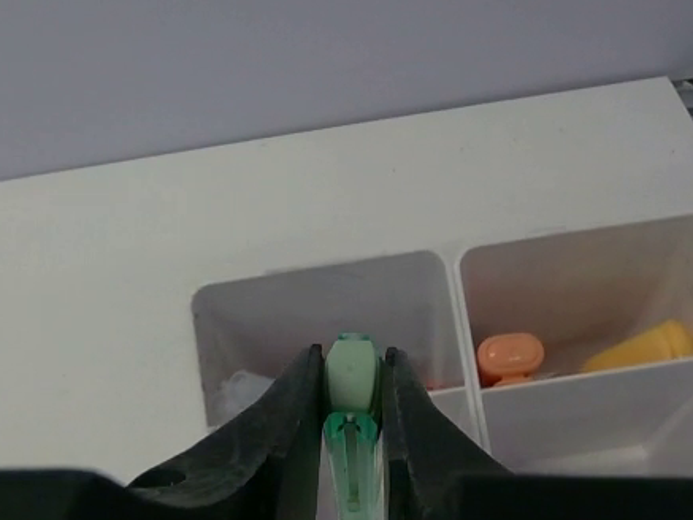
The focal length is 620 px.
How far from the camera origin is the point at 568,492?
0.03m

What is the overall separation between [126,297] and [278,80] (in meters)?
0.17

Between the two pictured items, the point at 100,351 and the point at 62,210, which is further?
the point at 62,210

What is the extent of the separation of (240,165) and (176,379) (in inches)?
6.23

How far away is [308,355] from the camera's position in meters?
0.14

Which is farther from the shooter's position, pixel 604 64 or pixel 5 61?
pixel 604 64

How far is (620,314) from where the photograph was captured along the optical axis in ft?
0.90

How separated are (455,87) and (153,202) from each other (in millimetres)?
221

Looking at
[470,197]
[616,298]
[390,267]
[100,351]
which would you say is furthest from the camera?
[470,197]

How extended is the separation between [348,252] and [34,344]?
0.646 ft

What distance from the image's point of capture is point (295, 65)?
40.2cm

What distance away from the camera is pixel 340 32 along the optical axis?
386 millimetres

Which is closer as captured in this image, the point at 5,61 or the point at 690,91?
the point at 5,61

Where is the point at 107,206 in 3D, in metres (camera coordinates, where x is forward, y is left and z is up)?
(0.432, 0.162, 0.036)

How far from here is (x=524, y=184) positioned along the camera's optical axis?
0.40m

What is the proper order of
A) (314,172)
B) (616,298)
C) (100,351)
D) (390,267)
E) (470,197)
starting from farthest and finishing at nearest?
1. (314,172)
2. (470,197)
3. (100,351)
4. (616,298)
5. (390,267)

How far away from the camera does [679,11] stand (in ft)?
1.30

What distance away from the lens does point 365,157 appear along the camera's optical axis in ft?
1.41

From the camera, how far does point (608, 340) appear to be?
0.969 feet

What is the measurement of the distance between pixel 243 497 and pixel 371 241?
0.33 m

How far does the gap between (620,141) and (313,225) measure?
21.4 centimetres

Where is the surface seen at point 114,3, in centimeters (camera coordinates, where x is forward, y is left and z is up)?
(35.5, 12.8, 14.2)

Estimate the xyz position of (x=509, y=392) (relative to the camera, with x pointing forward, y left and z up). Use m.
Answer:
(0.213, -0.057, -0.046)
